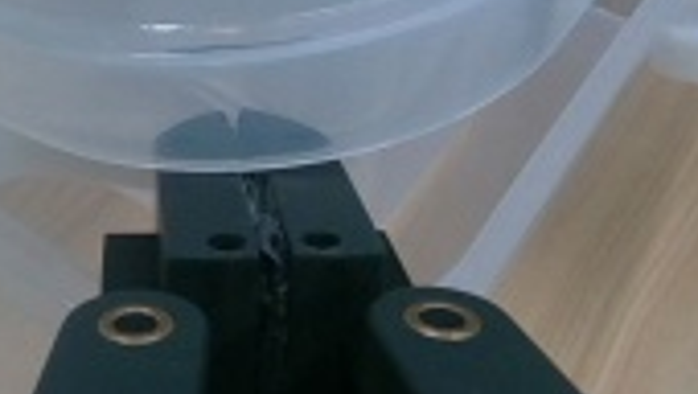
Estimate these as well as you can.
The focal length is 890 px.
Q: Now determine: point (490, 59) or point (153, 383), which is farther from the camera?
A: Point (490, 59)
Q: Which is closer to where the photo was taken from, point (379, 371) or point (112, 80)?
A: Point (379, 371)
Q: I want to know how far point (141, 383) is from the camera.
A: 2.7 inches
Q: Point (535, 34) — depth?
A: 4.6 inches
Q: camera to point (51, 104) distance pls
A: 4.0 inches
